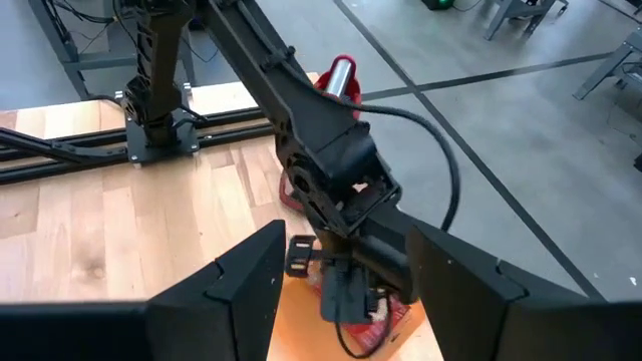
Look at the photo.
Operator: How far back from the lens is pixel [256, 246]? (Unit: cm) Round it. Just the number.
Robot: 8
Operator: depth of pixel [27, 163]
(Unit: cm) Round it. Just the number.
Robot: 56
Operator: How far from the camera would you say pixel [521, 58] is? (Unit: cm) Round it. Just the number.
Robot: 287
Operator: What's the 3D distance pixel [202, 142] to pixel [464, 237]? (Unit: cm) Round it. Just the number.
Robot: 144
